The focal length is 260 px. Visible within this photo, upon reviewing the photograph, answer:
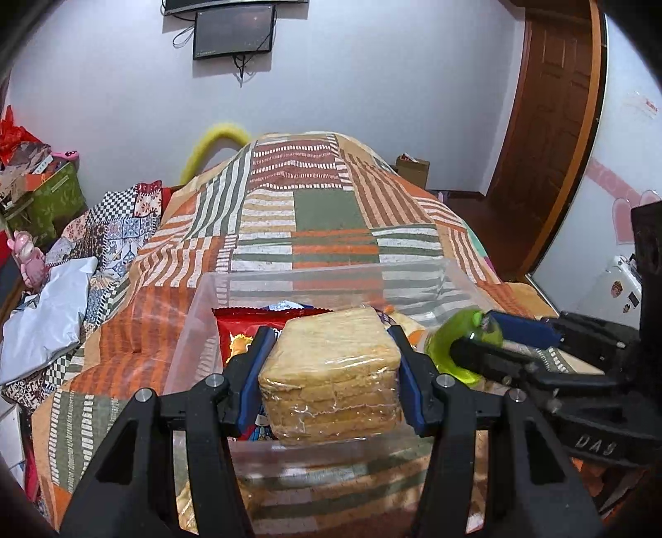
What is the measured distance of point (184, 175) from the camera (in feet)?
3.984

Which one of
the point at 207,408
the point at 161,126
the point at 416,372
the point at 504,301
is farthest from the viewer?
the point at 161,126

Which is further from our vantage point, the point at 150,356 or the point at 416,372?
the point at 150,356

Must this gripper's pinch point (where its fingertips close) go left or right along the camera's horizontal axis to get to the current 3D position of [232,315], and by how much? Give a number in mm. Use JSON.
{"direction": "left", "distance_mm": 67}

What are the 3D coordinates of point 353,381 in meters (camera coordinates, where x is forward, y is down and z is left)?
(0.087, 0.042, -0.008)

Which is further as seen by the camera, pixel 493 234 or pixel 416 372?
pixel 493 234

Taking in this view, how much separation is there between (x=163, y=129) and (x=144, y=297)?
1277 mm

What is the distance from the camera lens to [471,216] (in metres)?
1.841

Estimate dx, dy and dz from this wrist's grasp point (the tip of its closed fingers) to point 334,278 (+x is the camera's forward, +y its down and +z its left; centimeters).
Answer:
(12.5, -2.4, -0.3)

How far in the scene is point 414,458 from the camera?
14.7cm

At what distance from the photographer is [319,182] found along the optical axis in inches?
17.59

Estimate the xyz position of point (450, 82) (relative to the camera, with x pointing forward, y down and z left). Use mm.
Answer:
(1264, -1272, -816)

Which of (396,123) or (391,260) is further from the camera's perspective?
(396,123)

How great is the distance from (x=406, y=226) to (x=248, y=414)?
1.224 ft

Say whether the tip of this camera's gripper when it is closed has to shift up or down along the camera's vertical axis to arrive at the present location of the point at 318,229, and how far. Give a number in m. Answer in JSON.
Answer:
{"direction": "up", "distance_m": 0.090}

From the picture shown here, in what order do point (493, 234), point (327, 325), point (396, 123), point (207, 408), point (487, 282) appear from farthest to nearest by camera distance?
point (493, 234)
point (396, 123)
point (487, 282)
point (327, 325)
point (207, 408)

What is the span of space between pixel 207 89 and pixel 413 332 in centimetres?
141.7

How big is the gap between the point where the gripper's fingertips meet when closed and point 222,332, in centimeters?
7.5

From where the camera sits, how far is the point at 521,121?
1365 mm

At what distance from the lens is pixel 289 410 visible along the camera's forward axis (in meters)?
0.084

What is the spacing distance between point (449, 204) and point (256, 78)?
170.5 centimetres

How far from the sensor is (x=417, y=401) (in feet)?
0.229

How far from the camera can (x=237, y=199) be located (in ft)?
1.341

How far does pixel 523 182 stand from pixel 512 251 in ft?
1.984

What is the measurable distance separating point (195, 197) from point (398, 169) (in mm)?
1213

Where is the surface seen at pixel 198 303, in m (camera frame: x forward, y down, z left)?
(0.185, 0.030, 0.108)

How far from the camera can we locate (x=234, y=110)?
109.5 cm
